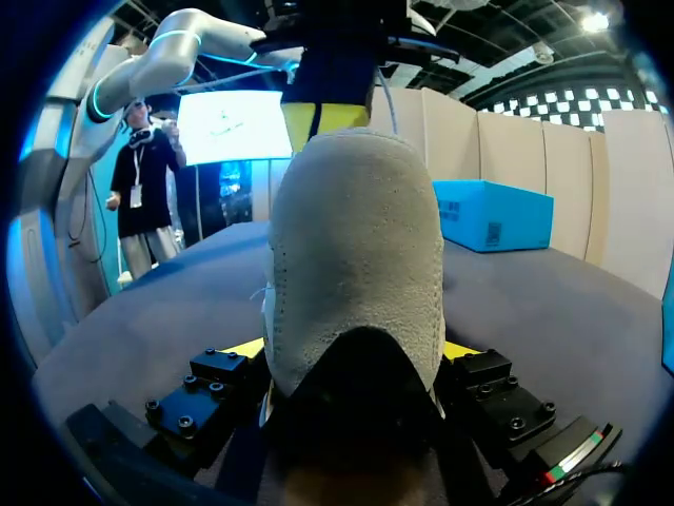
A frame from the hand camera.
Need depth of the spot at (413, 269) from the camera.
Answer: around 7 centimeters
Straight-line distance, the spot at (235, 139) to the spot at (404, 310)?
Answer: around 192 centimeters
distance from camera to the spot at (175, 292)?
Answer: around 22 centimeters
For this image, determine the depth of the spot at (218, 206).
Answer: around 181 centimeters
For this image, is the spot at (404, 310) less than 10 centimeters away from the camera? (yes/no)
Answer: yes
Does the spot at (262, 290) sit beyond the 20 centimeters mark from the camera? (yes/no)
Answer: yes
